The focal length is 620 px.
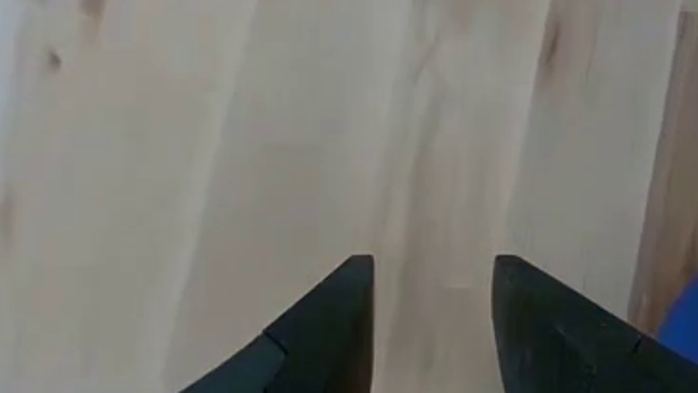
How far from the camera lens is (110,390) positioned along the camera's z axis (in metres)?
0.184

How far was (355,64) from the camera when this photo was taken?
19.2 cm

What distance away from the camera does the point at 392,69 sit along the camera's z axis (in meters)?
0.192

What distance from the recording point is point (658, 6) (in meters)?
0.197

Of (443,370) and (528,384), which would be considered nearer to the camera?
(528,384)

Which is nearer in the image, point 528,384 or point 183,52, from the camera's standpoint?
point 528,384

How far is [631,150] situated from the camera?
19.4 cm

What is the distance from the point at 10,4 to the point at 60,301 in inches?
3.53

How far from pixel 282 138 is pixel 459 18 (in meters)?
0.068

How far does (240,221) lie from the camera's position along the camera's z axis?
188 millimetres

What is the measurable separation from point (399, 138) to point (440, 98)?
1.8cm

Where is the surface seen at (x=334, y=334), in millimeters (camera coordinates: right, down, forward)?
(-2, 16, 75)

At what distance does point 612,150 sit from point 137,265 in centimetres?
15.1

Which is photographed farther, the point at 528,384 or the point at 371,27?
the point at 371,27

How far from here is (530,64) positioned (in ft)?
0.637

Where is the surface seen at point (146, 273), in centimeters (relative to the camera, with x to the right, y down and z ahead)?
(-5.9, 2.2, 18.6)

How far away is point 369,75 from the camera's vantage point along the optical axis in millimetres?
192

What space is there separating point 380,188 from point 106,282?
8.5 centimetres

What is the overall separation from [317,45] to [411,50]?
29mm

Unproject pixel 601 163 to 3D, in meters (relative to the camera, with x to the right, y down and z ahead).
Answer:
(0.081, -0.010, 0.193)

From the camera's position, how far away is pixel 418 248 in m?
0.190
